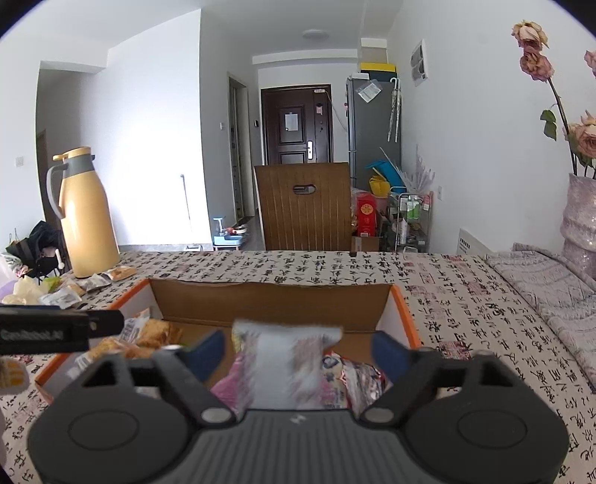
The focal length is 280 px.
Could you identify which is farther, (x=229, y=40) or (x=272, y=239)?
(x=229, y=40)

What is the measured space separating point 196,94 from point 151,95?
0.570 m

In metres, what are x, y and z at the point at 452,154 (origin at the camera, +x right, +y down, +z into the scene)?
(0.902, -0.679, 1.356)

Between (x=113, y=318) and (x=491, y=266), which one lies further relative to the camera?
(x=491, y=266)

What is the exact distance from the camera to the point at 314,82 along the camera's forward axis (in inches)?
149.89

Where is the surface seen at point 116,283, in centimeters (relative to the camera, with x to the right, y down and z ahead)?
(-38.6, 3.0, 49.4)

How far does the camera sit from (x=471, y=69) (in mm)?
884

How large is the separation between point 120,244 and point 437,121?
11.595 feet

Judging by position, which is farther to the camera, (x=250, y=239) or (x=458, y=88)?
(x=250, y=239)

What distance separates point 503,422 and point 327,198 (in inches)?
43.95

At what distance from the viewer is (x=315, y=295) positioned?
31.9 cm

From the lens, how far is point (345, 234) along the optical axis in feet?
3.786

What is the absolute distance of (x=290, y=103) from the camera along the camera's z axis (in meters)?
4.049

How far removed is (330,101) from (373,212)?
320.5 cm

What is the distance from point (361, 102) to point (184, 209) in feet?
7.119

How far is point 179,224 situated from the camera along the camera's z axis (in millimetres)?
2748

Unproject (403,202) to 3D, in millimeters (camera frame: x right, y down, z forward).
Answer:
(721, -464, 1792)

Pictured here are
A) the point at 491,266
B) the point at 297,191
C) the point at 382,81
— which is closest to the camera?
the point at 491,266

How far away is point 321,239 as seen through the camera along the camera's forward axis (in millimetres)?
1147

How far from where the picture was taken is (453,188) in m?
1.391

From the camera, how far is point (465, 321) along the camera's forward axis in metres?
0.336

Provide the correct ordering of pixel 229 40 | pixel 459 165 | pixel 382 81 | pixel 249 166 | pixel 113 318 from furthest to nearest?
1. pixel 249 166
2. pixel 229 40
3. pixel 382 81
4. pixel 459 165
5. pixel 113 318

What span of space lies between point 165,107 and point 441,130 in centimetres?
252.4
